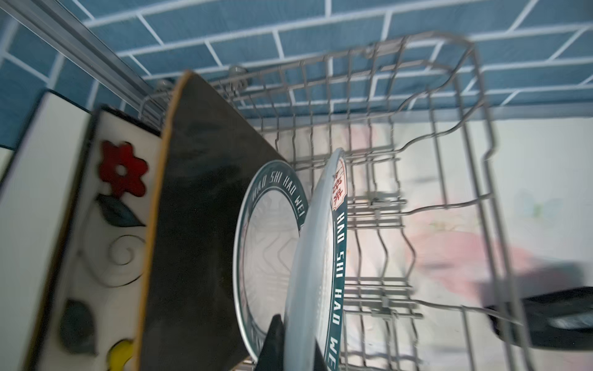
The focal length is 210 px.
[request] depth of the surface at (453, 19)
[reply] It's 207 millimetres away.
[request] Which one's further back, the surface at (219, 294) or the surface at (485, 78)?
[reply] It would be the surface at (485, 78).
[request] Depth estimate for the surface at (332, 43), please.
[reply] Around 246 millimetres.
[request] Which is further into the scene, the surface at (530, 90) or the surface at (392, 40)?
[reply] The surface at (530, 90), it's more distant.
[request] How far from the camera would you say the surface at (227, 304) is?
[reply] The camera is 162 millimetres from the surface at (227, 304).
